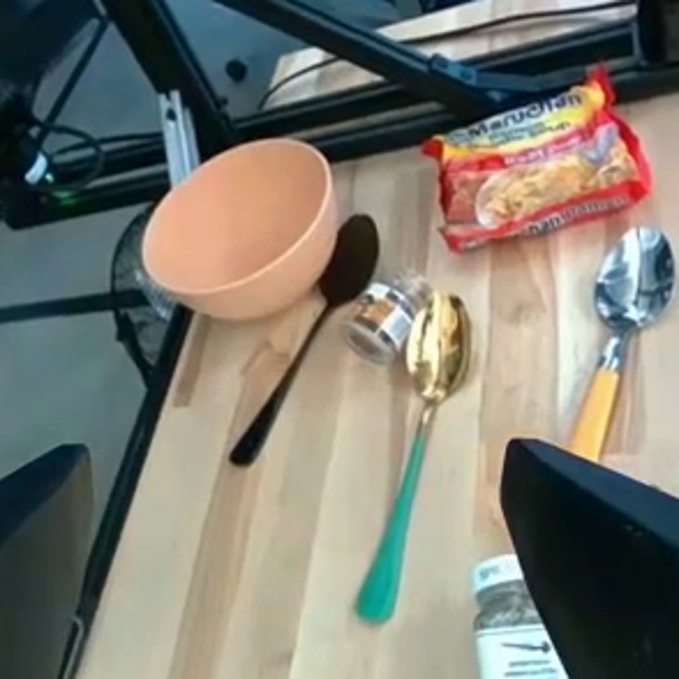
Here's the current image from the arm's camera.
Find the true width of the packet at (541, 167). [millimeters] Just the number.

125

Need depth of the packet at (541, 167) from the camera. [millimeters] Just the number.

488

